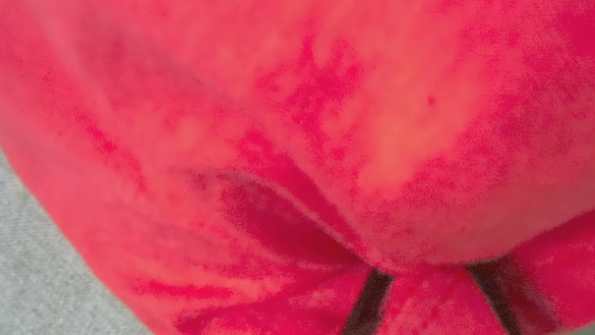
Okay, how far behind the spot at pixel (143,228) does the spot at pixel (44,242) sit?
roughly 2.3cm
Okay, how far behind the spot at pixel (106,182) does the spot at pixel (85,297) sit?
roughly 2.2cm
Okay, how far behind the spot at pixel (230,216) does the spot at pixel (44,191) sit?
roughly 2.3cm
Give me the depth of the spot at pixel (274,213).
roughly 9.7cm
Find the distance between the spot at pixel (274,213) and the spot at pixel (85,297).
roughly 5.8cm
